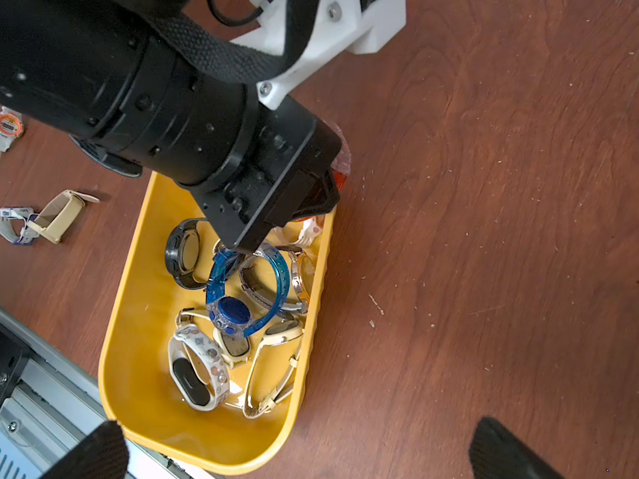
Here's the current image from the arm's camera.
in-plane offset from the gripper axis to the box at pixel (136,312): 14.1 cm to the left, then 9.5 cm down
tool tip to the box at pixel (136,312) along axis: 17.7 cm
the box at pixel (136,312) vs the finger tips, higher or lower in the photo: higher
